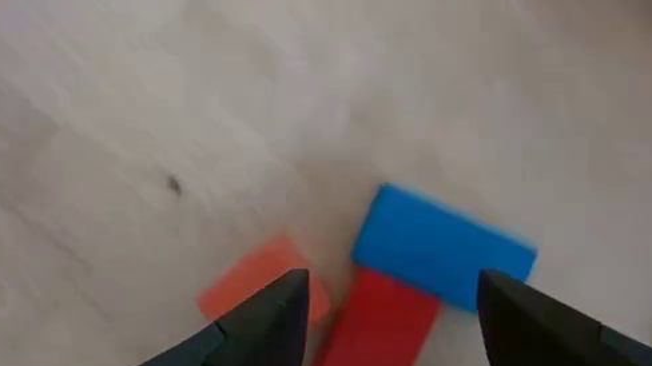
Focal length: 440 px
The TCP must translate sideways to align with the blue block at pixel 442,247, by 2.0 centimetres right.
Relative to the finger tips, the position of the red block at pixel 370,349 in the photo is lower.
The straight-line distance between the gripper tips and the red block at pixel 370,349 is 5.0 centimetres.
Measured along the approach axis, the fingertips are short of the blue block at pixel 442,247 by 3.9 centimetres.
